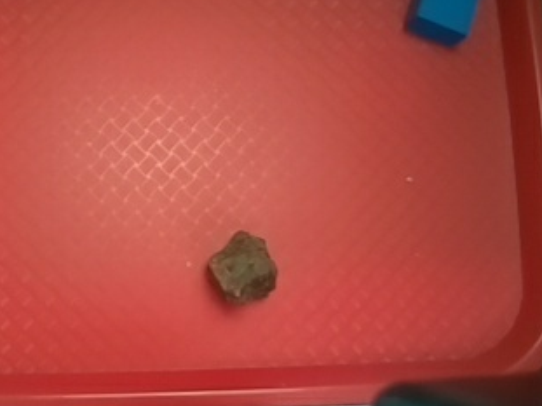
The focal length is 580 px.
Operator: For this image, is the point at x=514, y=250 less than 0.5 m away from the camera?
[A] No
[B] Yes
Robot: B
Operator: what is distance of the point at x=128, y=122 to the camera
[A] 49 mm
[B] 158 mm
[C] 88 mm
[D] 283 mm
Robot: D
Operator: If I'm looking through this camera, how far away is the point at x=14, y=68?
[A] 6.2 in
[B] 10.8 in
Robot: B
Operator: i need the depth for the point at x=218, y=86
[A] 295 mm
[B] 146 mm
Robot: A
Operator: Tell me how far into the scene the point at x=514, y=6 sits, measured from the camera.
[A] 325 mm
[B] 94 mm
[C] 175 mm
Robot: A
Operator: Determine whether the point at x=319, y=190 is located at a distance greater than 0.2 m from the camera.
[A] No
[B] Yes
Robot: B
